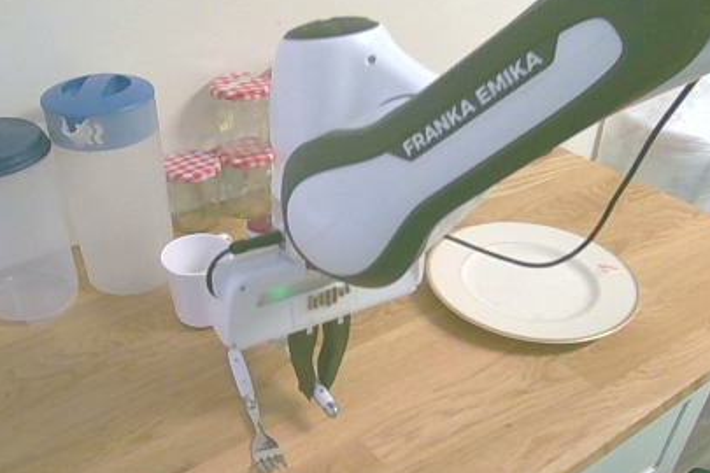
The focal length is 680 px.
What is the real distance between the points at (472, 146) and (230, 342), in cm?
29.2
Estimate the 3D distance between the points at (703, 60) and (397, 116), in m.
0.14
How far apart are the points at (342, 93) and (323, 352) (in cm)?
26.7
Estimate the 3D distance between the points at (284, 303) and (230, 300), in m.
0.05
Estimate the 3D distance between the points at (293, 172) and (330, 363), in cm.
28.3
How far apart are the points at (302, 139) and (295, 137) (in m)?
0.006
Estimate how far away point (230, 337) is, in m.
0.56
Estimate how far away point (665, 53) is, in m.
0.29
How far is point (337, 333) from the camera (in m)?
0.64
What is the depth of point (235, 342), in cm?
57.0
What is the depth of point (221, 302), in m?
0.55
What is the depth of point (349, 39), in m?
0.45
